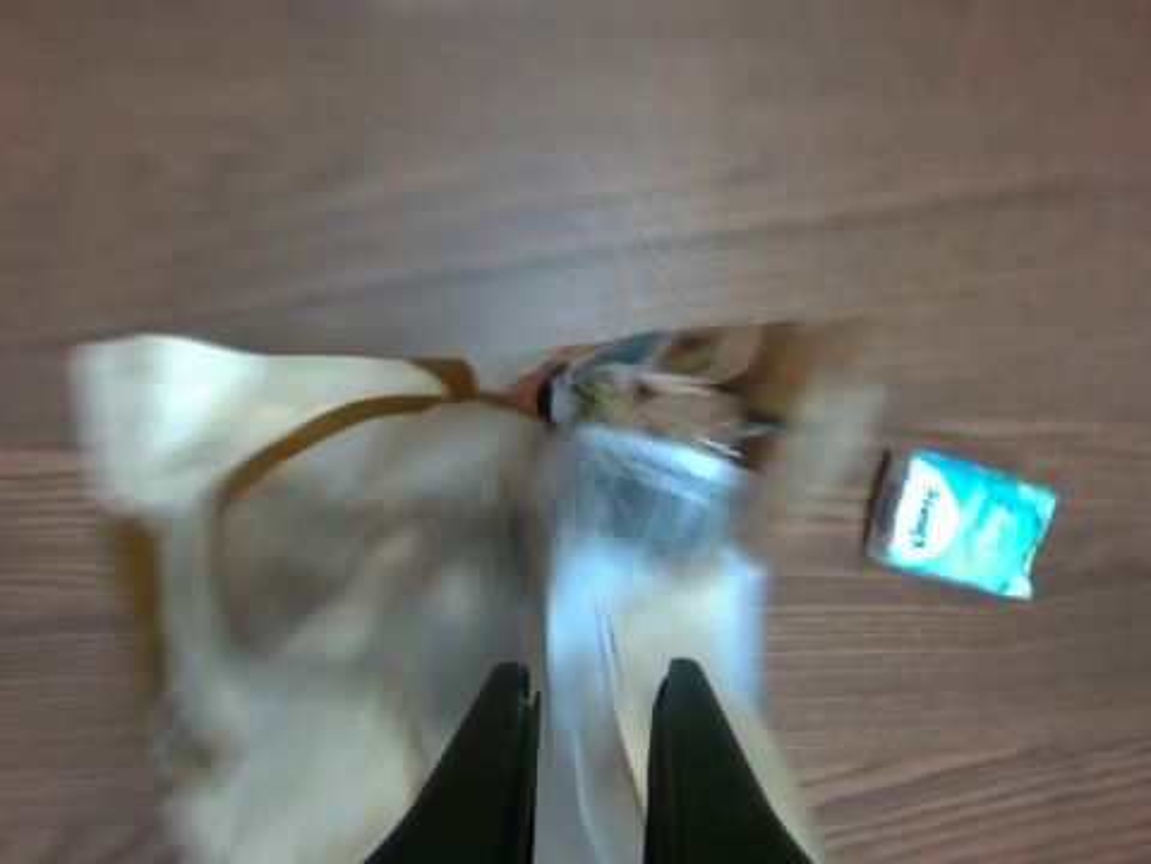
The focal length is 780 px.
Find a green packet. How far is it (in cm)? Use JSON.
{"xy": [957, 517], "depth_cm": 35.0}
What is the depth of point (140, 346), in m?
0.33
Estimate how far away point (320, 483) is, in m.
0.34
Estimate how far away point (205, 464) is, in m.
0.33
